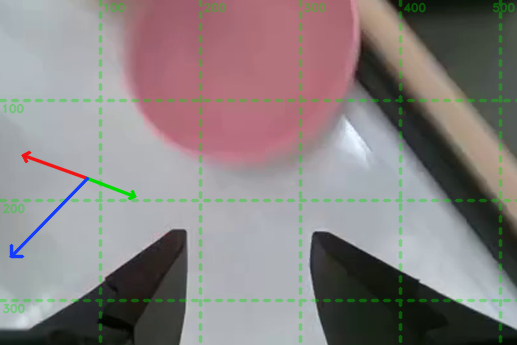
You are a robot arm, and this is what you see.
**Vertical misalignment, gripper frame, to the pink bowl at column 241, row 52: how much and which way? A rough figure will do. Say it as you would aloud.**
Four centimetres up.

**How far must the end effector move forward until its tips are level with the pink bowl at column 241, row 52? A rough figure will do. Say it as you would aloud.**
Twenty-four centimetres.

